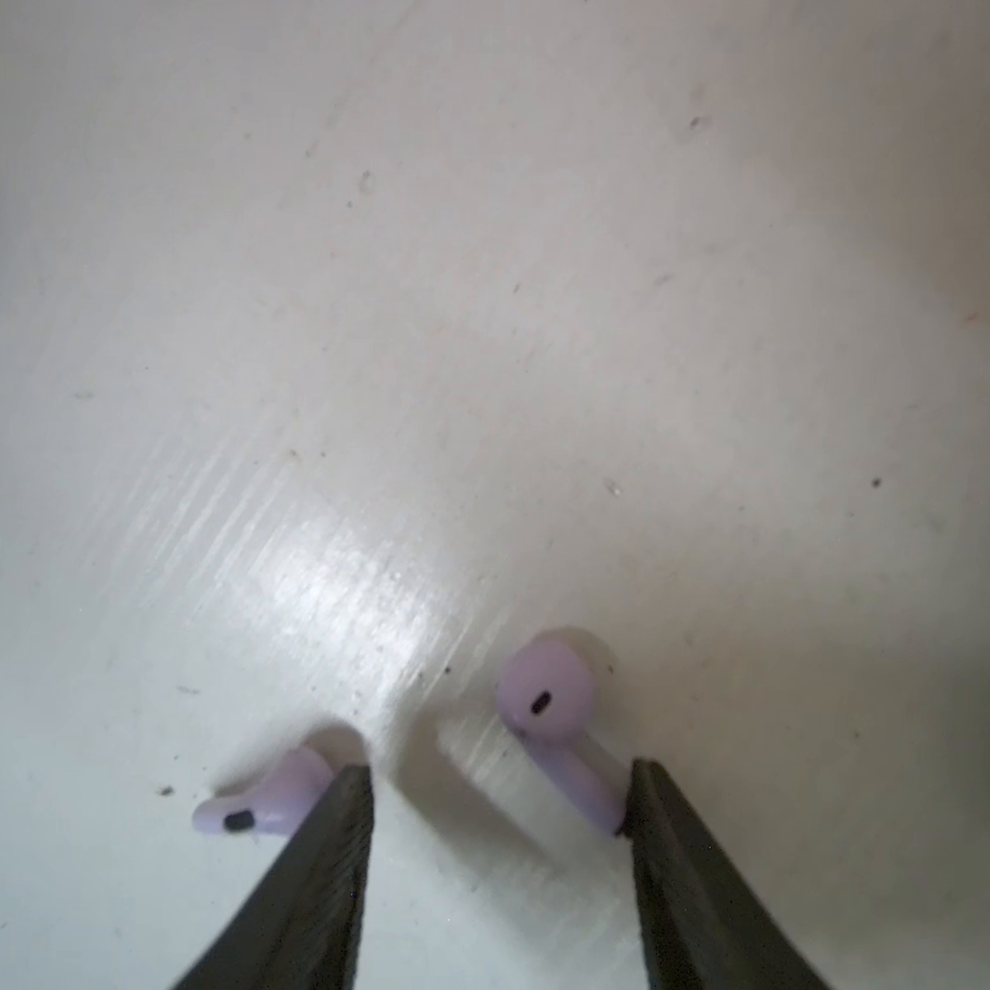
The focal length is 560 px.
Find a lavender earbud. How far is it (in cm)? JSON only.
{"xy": [272, 809], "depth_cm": 9.9}
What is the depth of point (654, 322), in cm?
8.9
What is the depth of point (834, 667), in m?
0.091
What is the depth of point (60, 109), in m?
0.101
